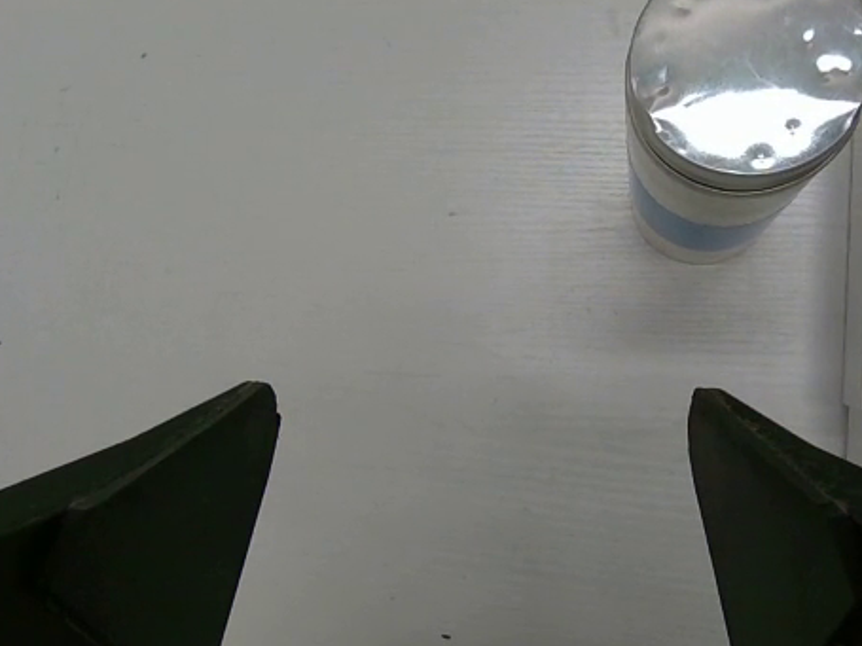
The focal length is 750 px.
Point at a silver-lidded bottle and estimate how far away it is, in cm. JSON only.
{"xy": [753, 52], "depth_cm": 17.2}
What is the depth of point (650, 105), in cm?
17.6
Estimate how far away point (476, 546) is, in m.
0.33
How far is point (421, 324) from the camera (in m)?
0.34
